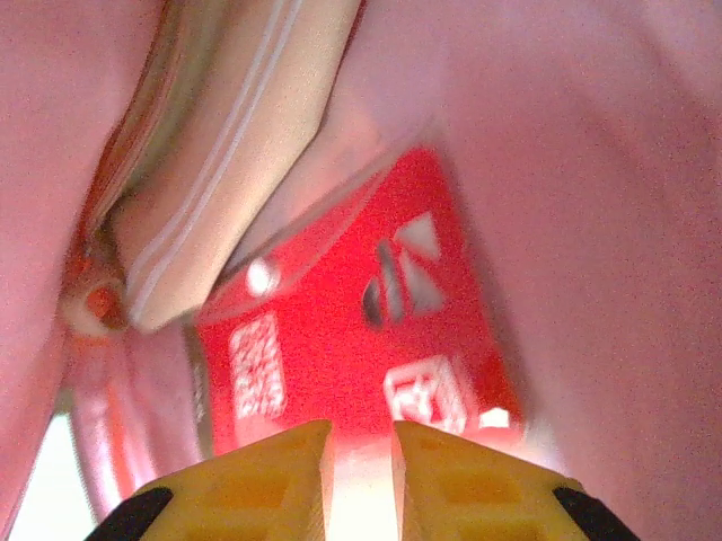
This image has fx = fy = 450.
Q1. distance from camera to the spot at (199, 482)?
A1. From where the picture was taken, the spot at (199, 482) is about 65 millimetres away.

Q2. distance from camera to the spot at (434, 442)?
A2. From where the picture was taken, the spot at (434, 442) is about 80 millimetres away.

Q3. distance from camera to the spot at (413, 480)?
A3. From where the picture was taken, the spot at (413, 480) is about 68 millimetres away.

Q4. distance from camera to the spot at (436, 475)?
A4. From where the picture was taken, the spot at (436, 475) is about 69 millimetres away.

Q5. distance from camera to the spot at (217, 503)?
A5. From where the picture was taken, the spot at (217, 503) is about 62 millimetres away.

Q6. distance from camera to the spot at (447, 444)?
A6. From where the picture was taken, the spot at (447, 444) is about 78 millimetres away.

